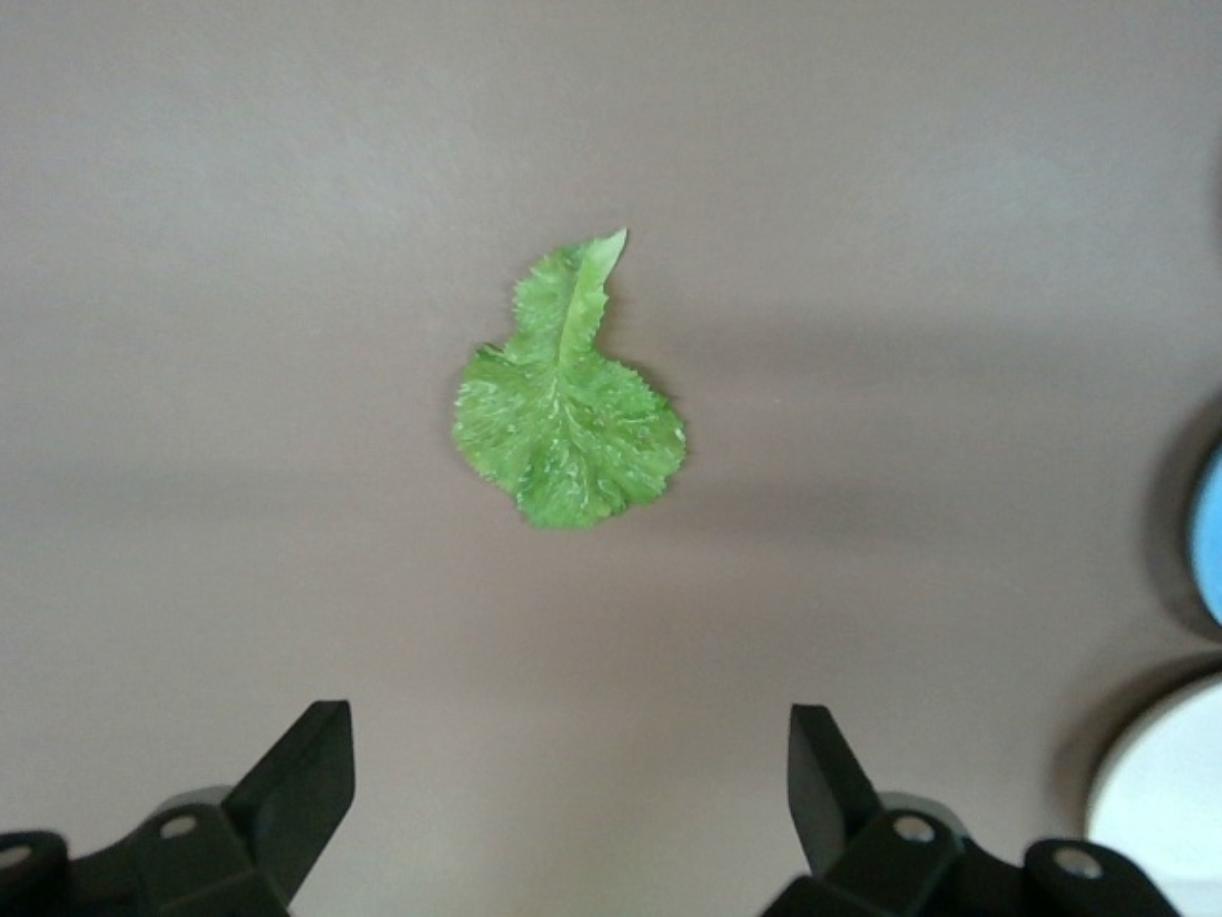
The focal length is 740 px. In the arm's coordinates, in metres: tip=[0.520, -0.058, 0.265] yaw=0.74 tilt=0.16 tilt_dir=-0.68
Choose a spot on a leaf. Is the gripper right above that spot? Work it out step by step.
Leaf: pixel (562, 425)
Spot straight below the gripper: (586, 462)
Offset right in the picture ≈ -0.013 m
Offset up in the picture ≈ 0.023 m
Picture right, in the arm's axes = (cos(yaw), sin(yaw)) = (cos(0.74), sin(0.74)) = (0.738, 0.674)
Picture up, in the arm's axes = (-sin(yaw), cos(yaw)) = (-0.674, 0.738)
Move = offset right · picture right + offset up · picture up = -0.013 · (0.738, 0.674) + 0.023 · (-0.674, 0.738) = (-0.025, 0.008) m
Target = tip + move = (0.520, -0.058) + (-0.025, 0.008) = (0.495, -0.050) m
Length of the move = √((-0.025)² + 0.008²) = 0.026 m
Lined up (within 0.02 m)? 0.026 ≥ 0.02, so no
